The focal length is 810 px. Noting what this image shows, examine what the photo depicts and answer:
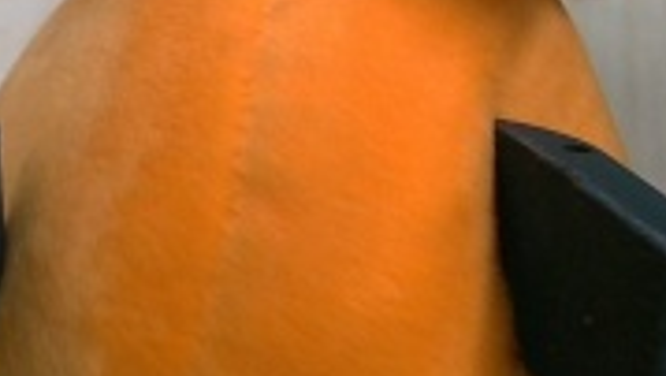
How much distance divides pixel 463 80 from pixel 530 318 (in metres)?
0.026

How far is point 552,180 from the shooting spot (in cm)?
8.6

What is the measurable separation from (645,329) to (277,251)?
3.2 centimetres

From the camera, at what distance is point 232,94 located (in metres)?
0.081

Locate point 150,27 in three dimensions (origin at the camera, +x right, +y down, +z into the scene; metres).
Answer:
(-0.020, -0.018, 0.086)

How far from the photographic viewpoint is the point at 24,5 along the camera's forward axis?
0.843ft

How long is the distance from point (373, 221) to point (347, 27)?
0.021 m

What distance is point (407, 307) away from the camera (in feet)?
0.265

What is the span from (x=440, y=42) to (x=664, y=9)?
285 mm

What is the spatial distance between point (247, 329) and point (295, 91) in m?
0.024

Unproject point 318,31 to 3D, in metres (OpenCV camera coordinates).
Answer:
(-0.002, -0.016, 0.085)

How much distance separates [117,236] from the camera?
0.078 meters

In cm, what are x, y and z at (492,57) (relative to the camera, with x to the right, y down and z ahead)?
(1.8, -1.5, 9.7)

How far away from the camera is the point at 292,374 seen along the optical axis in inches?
2.97

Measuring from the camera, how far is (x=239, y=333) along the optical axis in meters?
0.075

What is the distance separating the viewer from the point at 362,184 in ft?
0.271

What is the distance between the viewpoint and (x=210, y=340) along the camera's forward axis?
75mm
